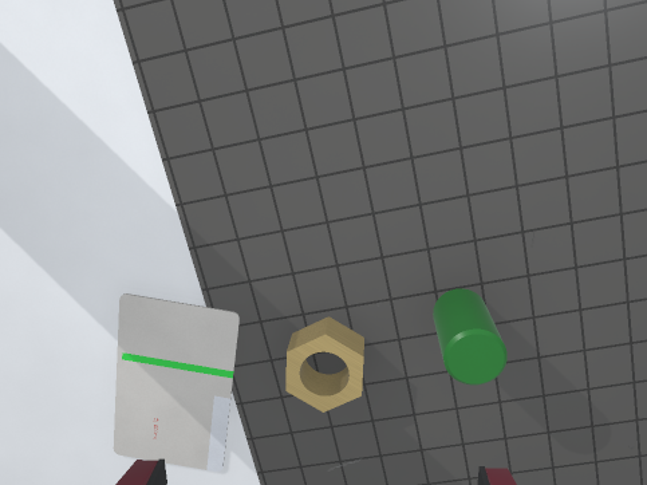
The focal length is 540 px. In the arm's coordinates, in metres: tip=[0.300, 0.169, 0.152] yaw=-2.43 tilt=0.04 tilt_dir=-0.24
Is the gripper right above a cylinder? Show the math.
Cylinder: pixel (468, 338)
Spot straight below the gripper: (342, 309)
Error right in the image ≈ 0.047 m
Error up in the image ≈ 0.008 m (measured parallel to the ground, though from here the point appears below the landing spot)
Image right, in the arm's axes = (cos(yaw), sin(yaw)) = (cos(-2.43), sin(-2.43)) = (-0.757, -0.653)
Image up, in the arm's axes = (-sin(yaw), cos(yaw)) = (0.653, -0.757)
Move = error right · image right + error up · image up = 0.047 · (-0.757, -0.653) + 0.008 · (0.653, -0.757) = (-0.030, -0.037) m
Target = tip + move = (0.300, 0.169) + (-0.030, -0.037) = (0.270, 0.132) m
Distance to move = √((-0.030)² + (-0.037)²) = 0.048 m
Lined up (within 0.02 m)? 0.048 ≥ 0.02, so no
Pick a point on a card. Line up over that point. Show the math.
Card: pixel (174, 381)
Spot straight below the gripper: (342, 309)
Error right in the image ≈ -0.077 m
Error up in the image ≈ -0.038 m
Image right, in the arm's axes = (cos(yaw), sin(yaw)) = (cos(-2.43), sin(-2.43)) = (-0.757, -0.653)
Image up, in the arm's axes = (-sin(yaw), cos(yaw)) = (0.653, -0.757)
Move = error right · image right + error up · image up = -0.077 · (-0.757, -0.653) + (-0.038) · (0.653, -0.757) = (0.033, 0.079) m
Target = tip + move = (0.300, 0.169) + (0.033, 0.079) = (0.333, 0.248) m
Distance to move = √(0.033² + 0.079²) = 0.086 m
Lined up before the move (within 0.02 m)? 0.086 ≥ 0.02, so no
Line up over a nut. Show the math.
Nut: pixel (320, 383)
Spot straight below the gripper: (342, 309)
Error right in the image ≈ -0.009 m
Error up in the image ≈ -0.032 m
Image right, in the arm's axes = (cos(yaw), sin(yaw)) = (cos(-2.43), sin(-2.43)) = (-0.757, -0.653)
Image up, in the arm's axes = (-sin(yaw), cos(yaw)) = (0.653, -0.757)
Move = error right · image right + error up · image up = -0.009 · (-0.757, -0.653) + (-0.032) · (0.653, -0.757) = (-0.014, 0.030) m
Target = tip + move = (0.300, 0.169) + (-0.014, 0.030) = (0.286, 0.199) m
Distance to move = √((-0.014)² + 0.030²) = 0.033 m
Lined up before the move (within 0.02 m)? 0.033 ≥ 0.02, so no
